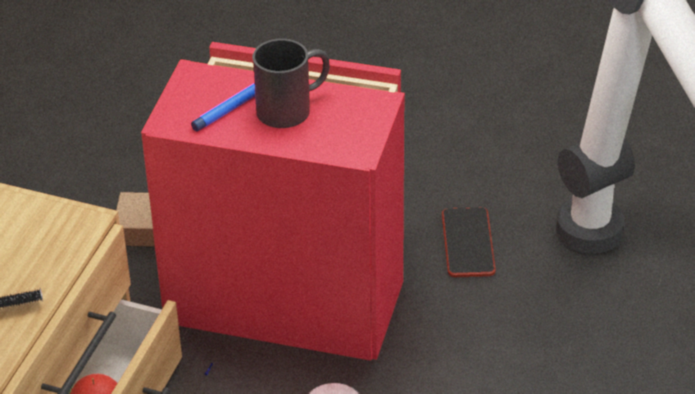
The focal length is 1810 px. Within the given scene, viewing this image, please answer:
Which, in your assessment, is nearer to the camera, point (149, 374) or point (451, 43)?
point (149, 374)

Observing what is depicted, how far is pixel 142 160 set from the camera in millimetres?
2892

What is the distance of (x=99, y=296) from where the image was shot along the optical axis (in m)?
2.396

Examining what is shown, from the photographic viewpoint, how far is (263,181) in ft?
7.826

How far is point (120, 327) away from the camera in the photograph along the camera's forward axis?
254.6cm

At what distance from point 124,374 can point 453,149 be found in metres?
0.759

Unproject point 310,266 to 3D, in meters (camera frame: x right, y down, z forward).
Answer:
(-0.051, 0.094, 2.467)

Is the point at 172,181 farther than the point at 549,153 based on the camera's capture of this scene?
No

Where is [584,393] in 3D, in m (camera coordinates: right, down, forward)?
(0.328, 0.272, 2.508)

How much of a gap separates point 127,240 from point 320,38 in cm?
58.8

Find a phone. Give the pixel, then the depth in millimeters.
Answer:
[468,242], 2726 millimeters

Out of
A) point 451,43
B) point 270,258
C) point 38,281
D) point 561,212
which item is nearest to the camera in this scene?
point 38,281

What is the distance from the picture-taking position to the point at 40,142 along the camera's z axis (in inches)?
115.35

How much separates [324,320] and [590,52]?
82.5cm

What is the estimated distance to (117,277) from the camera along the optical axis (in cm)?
244.2

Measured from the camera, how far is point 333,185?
7.732 ft

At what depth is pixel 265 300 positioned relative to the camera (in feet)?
8.316

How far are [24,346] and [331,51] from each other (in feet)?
3.380
